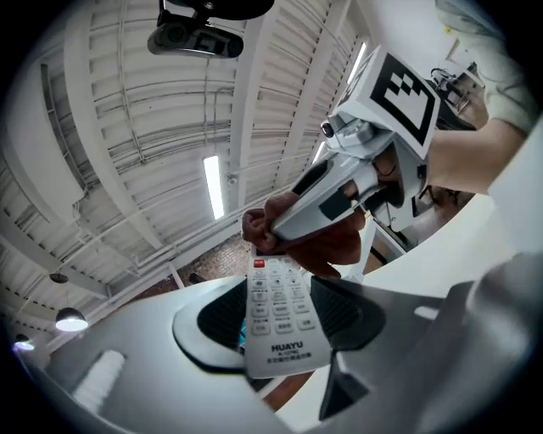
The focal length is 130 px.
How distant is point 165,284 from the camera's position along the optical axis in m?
1.889

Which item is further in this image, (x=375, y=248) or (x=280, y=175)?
(x=280, y=175)

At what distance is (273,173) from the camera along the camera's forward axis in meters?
3.527

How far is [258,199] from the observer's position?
3139 mm

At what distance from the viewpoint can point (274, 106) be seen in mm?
2004

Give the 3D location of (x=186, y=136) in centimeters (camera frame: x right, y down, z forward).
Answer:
(-120.8, -106.1, 138.8)

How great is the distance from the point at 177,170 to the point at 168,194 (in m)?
0.435

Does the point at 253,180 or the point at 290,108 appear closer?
the point at 290,108

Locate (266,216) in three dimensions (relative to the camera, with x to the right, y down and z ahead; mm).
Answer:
(-8, 2, 128)

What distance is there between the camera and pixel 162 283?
1.878 m

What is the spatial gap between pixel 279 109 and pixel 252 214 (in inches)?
113.44

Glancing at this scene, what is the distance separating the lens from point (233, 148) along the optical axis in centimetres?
195.6

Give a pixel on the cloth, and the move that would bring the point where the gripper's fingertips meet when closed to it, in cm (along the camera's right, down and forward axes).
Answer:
(319, 250), offset (3.9, -1.6, 1.9)

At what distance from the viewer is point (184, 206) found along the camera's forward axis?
2.103 meters

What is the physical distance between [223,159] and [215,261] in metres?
2.030

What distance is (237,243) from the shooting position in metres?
2.842

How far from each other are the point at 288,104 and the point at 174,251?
12.102 ft

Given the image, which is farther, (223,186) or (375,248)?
(223,186)
